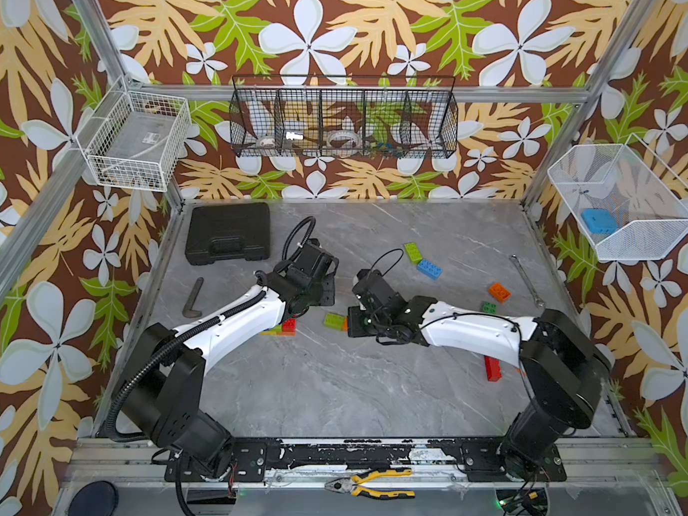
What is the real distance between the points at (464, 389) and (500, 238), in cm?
50.2
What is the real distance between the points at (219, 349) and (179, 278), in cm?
62.6
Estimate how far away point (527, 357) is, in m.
0.461
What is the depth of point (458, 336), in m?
0.569
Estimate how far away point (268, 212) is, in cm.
116.3
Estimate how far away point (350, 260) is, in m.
1.085
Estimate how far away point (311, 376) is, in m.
0.873
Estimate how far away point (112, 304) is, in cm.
91.1
